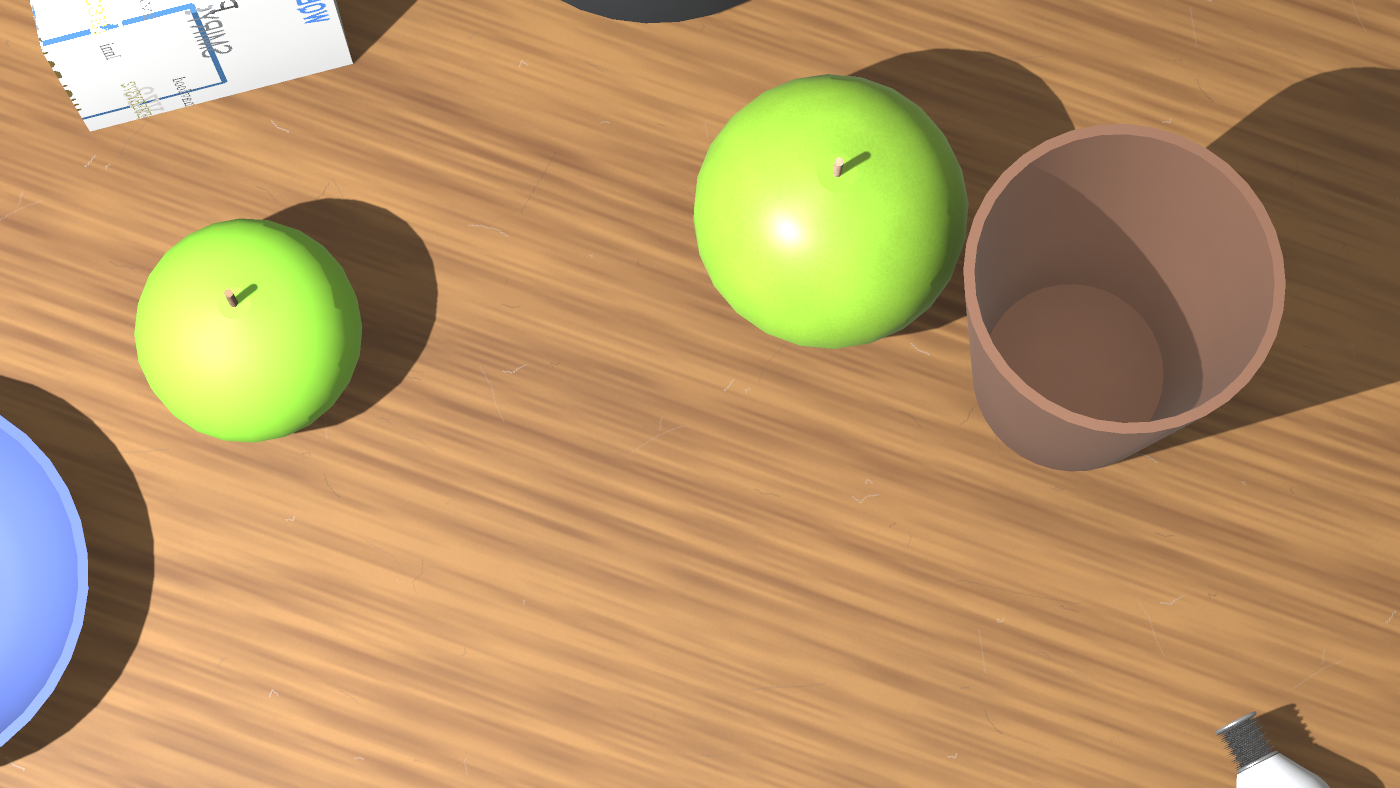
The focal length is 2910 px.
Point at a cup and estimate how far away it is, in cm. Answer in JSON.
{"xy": [1116, 293], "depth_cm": 89.4}
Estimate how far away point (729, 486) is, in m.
0.885
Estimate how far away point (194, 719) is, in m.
0.866
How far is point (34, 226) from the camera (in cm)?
90.2
